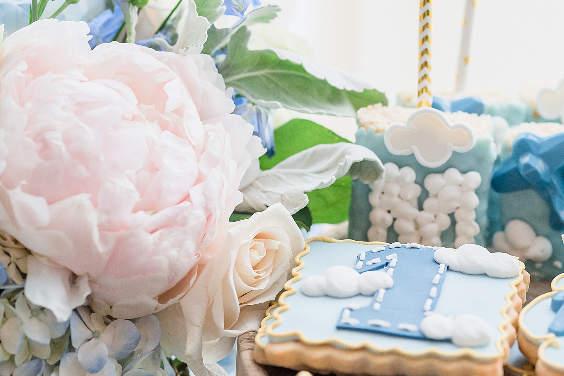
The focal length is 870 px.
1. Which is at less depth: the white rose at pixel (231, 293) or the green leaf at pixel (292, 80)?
white rose
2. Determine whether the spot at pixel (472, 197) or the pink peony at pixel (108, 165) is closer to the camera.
pink peony at pixel (108, 165)
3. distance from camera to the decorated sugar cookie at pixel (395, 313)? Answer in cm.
28.2
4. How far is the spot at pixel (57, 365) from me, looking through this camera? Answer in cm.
28.0
